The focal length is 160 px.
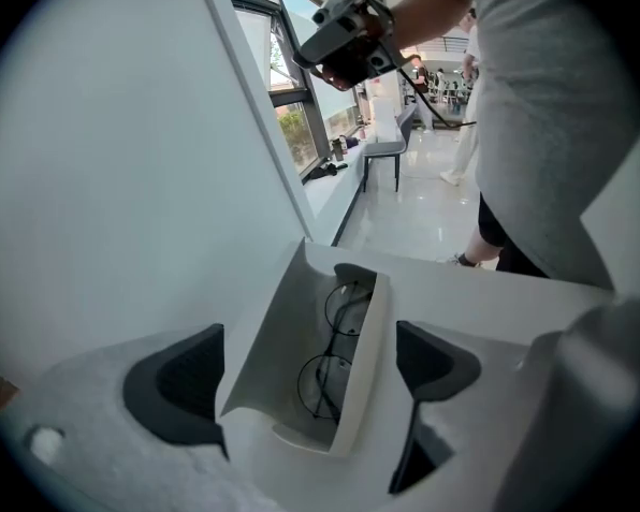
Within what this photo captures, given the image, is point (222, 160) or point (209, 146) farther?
point (222, 160)

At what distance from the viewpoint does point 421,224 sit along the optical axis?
115.7cm

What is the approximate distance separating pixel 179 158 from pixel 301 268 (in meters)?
0.42

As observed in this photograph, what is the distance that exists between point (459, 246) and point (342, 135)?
1.38 meters

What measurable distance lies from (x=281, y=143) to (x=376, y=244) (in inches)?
35.57

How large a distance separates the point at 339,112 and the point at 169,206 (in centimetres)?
236.3

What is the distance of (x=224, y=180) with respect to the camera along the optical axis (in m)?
0.42

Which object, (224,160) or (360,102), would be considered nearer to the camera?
(224,160)

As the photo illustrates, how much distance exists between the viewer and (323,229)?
1018 millimetres

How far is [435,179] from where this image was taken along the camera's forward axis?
1476 millimetres

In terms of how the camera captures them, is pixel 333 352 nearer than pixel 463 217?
Yes

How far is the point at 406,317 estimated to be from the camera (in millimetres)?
145

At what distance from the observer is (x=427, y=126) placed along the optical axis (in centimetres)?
230.9

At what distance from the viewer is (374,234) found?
1221 millimetres

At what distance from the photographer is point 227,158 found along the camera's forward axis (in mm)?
404

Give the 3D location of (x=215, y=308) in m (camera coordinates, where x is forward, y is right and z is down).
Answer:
(0.456, -0.336, 0.173)

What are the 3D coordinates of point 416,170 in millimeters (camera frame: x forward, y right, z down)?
(1675, 1185, -1044)
